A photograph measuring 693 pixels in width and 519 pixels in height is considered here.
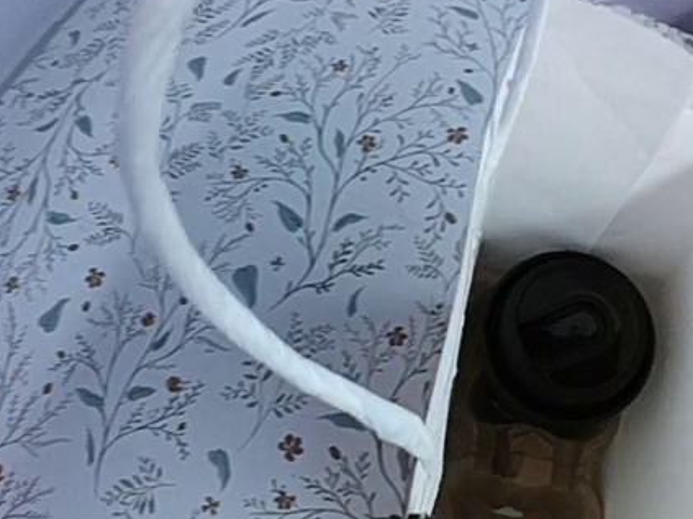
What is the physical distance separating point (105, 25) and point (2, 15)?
0.12m

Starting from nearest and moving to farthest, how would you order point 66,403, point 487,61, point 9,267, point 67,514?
point 67,514 < point 66,403 < point 9,267 < point 487,61

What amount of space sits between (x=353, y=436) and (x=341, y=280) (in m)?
0.11

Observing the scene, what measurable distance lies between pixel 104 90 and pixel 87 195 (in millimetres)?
117

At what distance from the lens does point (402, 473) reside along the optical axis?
34.5cm

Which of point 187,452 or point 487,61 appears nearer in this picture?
point 187,452

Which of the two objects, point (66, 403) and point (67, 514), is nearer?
point (67, 514)

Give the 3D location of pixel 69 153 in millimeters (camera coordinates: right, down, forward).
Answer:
(-251, -94, 458)

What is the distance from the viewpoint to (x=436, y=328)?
385 millimetres

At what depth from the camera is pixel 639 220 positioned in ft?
0.72

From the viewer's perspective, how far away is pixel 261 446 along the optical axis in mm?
356

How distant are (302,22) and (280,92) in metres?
0.09

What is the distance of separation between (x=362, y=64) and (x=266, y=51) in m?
0.09

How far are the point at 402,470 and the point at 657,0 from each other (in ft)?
1.93

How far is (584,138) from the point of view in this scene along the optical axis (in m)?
0.19

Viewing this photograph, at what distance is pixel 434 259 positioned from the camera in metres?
0.41

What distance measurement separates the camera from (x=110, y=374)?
1.240 ft

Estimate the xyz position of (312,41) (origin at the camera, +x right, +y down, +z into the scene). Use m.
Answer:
(-0.035, -0.204, 0.499)

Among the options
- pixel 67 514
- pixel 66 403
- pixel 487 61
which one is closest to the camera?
pixel 67 514

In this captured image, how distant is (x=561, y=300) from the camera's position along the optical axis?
0.789ft

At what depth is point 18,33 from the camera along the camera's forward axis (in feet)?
1.66

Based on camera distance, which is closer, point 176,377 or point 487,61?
point 176,377

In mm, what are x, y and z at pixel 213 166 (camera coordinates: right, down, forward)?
(-109, -76, 445)
